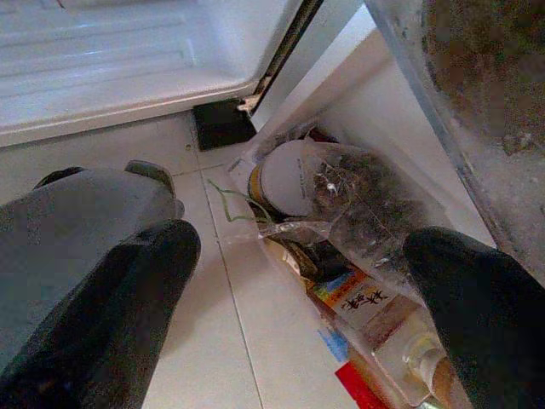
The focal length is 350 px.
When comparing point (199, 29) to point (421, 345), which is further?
point (199, 29)

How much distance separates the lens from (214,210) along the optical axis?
54.6 centimetres

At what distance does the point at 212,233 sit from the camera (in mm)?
545

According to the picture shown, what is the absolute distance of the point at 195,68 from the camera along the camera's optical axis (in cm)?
45.9

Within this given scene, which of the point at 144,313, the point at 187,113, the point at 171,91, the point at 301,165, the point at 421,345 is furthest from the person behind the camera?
the point at 187,113

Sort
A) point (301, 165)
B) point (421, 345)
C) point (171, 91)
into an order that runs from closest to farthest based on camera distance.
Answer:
point (421, 345)
point (301, 165)
point (171, 91)

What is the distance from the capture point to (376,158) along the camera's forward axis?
0.308m

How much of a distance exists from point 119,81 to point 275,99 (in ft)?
0.667

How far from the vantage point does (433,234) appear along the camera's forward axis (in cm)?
9.3

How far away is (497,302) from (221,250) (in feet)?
1.637

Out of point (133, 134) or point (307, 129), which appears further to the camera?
point (133, 134)

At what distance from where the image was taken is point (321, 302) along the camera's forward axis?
1.139 feet

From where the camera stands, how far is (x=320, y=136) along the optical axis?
385mm

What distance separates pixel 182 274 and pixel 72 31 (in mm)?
457

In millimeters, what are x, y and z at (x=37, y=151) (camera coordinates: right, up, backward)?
(-333, 66, -487)

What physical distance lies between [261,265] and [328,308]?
0.229 metres

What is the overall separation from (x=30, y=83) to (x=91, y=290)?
46.9cm

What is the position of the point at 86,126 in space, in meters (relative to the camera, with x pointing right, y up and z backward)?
(-0.250, 0.096, -0.463)

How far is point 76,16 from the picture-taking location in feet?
1.393

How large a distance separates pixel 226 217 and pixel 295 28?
307 mm

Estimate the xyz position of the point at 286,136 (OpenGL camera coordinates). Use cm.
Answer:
(1.7, 7.2, -40.5)

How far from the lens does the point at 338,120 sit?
0.347 m

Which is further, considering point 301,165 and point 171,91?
point 171,91
